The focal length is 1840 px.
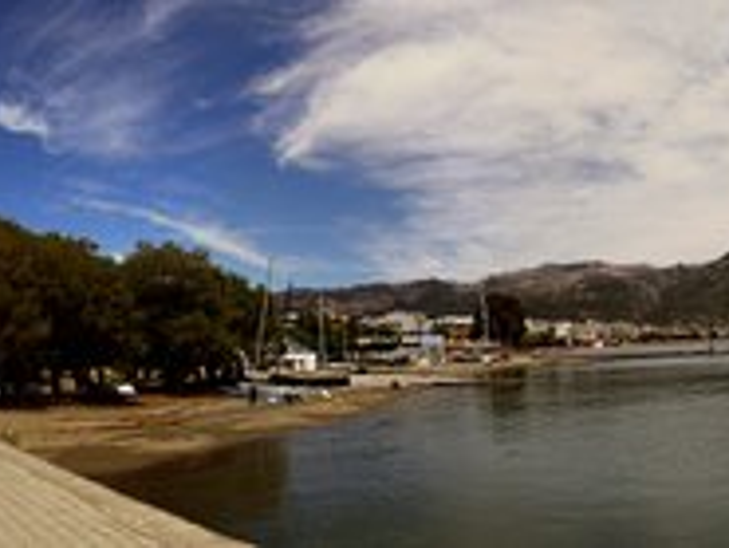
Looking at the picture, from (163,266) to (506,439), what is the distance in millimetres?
22303

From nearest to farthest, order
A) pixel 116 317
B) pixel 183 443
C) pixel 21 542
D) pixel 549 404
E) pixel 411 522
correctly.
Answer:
pixel 21 542 → pixel 411 522 → pixel 183 443 → pixel 116 317 → pixel 549 404

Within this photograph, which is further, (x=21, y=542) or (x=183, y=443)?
(x=183, y=443)

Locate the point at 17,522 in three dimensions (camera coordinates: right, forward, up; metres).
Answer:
(-3.58, 18.65, -2.57)

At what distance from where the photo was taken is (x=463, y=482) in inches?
1631

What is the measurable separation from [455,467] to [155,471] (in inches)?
289

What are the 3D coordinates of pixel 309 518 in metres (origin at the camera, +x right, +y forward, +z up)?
(-1.14, 34.07, -4.46)

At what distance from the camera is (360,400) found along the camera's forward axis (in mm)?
78994

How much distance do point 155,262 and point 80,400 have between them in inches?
300

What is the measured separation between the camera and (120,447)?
49.3m

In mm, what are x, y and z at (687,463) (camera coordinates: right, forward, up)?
(7364, 47111, -4568)

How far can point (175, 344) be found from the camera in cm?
7288

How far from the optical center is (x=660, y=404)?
79.3m

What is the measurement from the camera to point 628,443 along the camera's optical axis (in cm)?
5469

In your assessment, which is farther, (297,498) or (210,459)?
(210,459)

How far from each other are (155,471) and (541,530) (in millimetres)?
13347

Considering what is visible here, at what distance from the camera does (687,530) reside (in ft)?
107

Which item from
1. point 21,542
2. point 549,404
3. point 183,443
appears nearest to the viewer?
point 21,542

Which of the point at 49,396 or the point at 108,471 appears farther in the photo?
the point at 49,396

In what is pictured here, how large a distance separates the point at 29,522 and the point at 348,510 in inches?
671

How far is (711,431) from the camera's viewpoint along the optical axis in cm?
6031

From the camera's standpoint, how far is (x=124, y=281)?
67015 millimetres

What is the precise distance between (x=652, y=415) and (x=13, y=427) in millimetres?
25180
